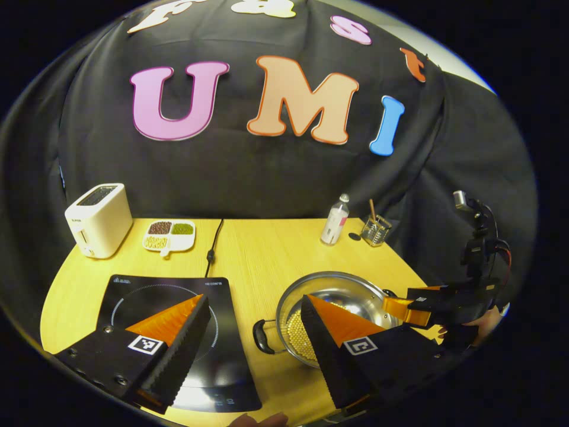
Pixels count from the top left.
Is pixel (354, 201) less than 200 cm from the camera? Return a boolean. true
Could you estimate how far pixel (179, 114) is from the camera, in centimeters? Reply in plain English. The depth of pixel (179, 114) is 41.7 cm.
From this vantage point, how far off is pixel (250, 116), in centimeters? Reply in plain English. Pixel (250, 116) appears at a camera distance of 47.7 cm.
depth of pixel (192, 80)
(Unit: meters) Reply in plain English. From the lens, pixel (192, 80) is about 0.366 m away.
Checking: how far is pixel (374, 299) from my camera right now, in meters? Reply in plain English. In this image, the depth of pixel (374, 299) is roughly 0.337 m.
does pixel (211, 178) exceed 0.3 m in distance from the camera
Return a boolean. true
